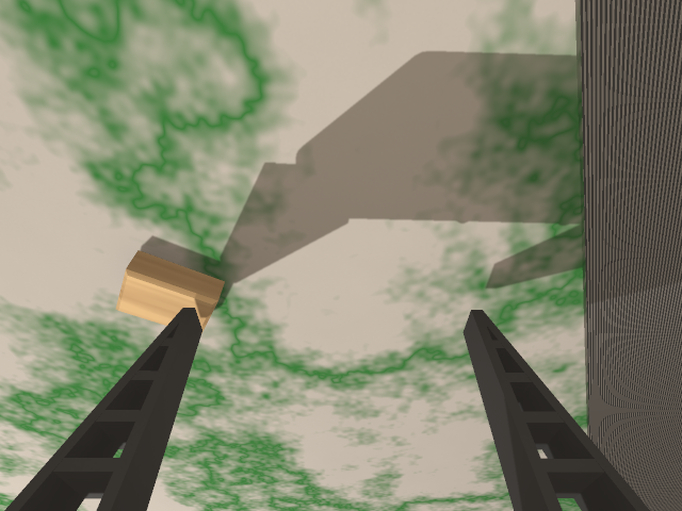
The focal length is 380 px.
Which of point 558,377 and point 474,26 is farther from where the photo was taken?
point 558,377

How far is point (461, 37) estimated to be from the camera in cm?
10.3

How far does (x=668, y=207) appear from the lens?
1080 millimetres

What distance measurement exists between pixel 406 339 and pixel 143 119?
140 mm

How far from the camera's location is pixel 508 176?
0.423 ft

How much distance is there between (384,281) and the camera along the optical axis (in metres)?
0.161

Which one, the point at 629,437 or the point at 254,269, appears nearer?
the point at 254,269

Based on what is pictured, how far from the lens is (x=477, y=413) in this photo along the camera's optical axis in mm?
229

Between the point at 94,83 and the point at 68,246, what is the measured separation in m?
0.069

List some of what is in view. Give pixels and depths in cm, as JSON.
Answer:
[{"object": "block", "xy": [166, 290], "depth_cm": 14.5}]

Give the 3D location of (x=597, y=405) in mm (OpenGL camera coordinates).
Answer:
(1175, -686, -1760)

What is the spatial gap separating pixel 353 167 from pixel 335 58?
0.034 m

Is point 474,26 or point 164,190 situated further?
point 164,190

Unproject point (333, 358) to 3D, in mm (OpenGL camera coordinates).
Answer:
(-4, -52, -195)

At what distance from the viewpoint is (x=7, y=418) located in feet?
0.776

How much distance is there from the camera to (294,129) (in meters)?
0.119

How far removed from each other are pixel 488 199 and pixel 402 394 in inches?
5.06

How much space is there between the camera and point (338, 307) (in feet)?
0.560
